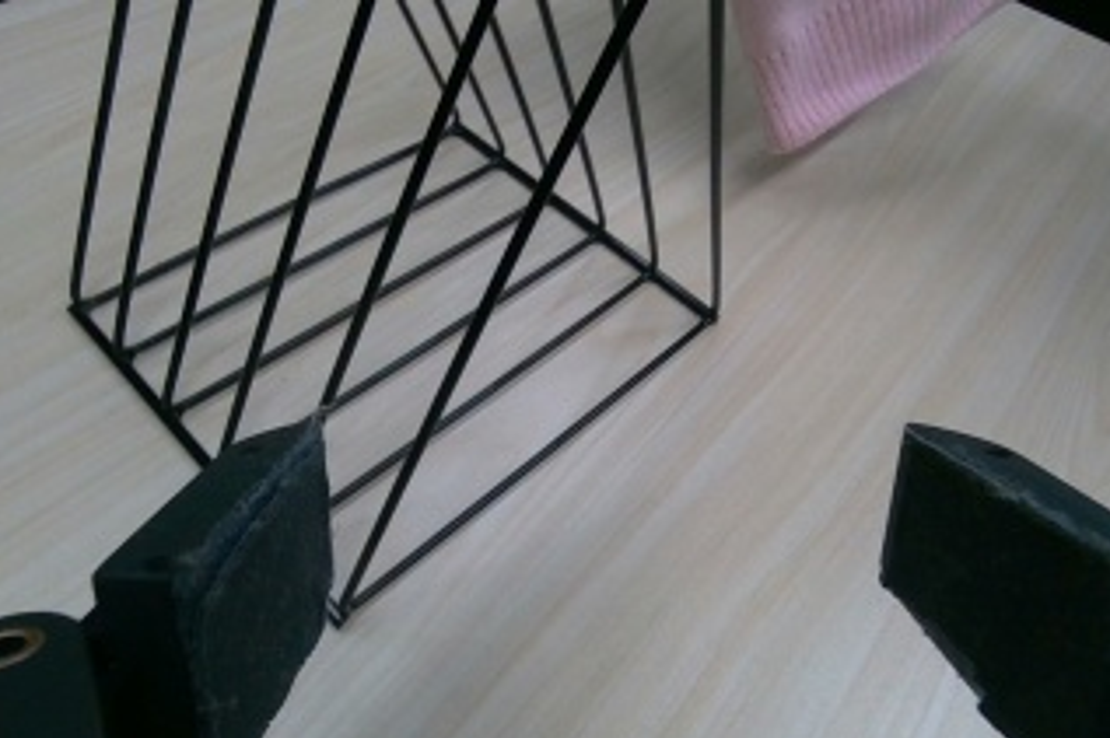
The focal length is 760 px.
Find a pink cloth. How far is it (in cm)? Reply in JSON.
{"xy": [835, 50], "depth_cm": 35.5}
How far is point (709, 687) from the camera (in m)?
0.233
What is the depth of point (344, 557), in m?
0.241
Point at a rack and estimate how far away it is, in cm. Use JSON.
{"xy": [477, 232], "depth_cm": 32.9}
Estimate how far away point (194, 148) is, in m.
0.338
